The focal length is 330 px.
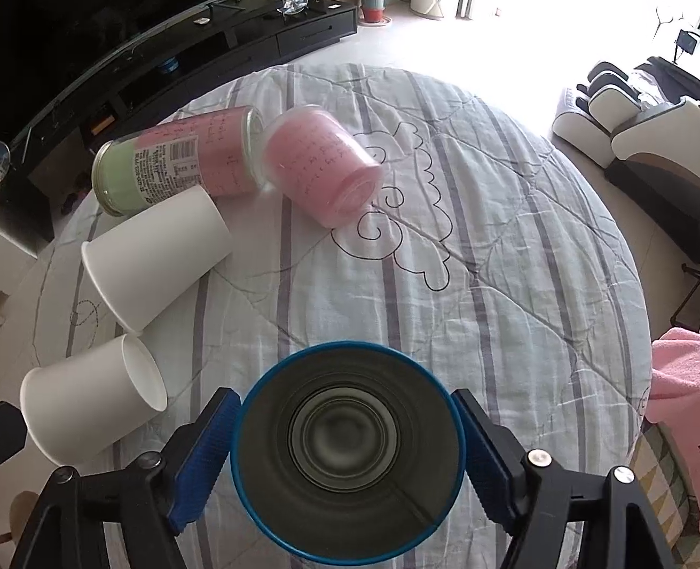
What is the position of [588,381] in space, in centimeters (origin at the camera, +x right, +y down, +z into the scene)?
(16.8, 6.4, 17.9)

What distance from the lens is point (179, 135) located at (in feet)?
0.627

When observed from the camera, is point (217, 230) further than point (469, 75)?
No

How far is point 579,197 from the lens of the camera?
235 mm

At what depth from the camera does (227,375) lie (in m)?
0.188

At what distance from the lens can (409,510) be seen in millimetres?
78

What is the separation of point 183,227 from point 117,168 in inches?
3.58

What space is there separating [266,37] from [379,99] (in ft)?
4.892

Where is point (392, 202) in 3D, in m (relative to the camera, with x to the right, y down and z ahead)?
(0.031, -0.059, 0.233)

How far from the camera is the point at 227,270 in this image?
0.216 metres

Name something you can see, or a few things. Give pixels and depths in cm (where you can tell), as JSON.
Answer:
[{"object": "massage chair", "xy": [668, 146]}, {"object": "round table", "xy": [535, 290], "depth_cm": 20.5}, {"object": "blue metal cup", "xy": [348, 451], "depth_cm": 9.2}]

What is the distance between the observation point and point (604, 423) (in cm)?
16.6

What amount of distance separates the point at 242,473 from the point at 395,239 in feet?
0.577

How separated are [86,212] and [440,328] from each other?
33.7cm

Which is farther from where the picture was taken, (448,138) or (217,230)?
(448,138)

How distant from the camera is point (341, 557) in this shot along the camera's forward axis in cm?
6.7

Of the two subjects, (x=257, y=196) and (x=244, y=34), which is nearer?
(x=257, y=196)

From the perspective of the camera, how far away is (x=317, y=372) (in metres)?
0.099
